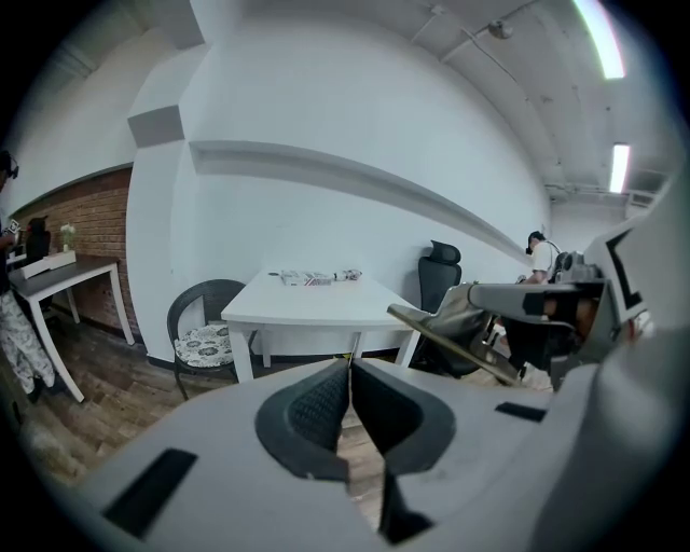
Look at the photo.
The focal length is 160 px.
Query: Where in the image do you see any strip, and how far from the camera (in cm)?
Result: <453, 346>, 16.3 centimeters
